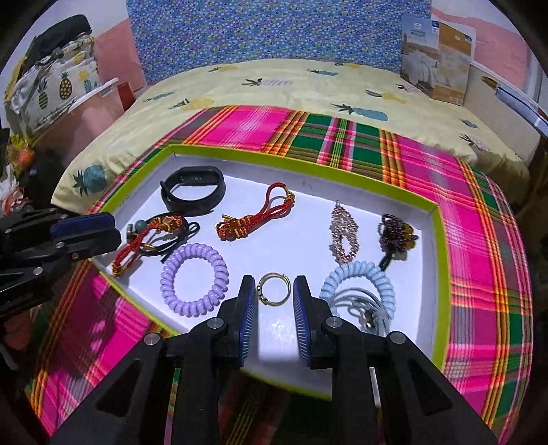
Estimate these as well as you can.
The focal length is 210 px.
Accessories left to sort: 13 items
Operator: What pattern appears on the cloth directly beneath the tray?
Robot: The cloth has a multicoloured plaid pattern.
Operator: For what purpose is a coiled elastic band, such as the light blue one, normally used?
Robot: Tying back hair
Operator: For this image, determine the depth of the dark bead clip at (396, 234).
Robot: 5.3 inches
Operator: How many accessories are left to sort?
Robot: 13 items
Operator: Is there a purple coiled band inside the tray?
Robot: Yes, a purple coiled band lies inside the tray.
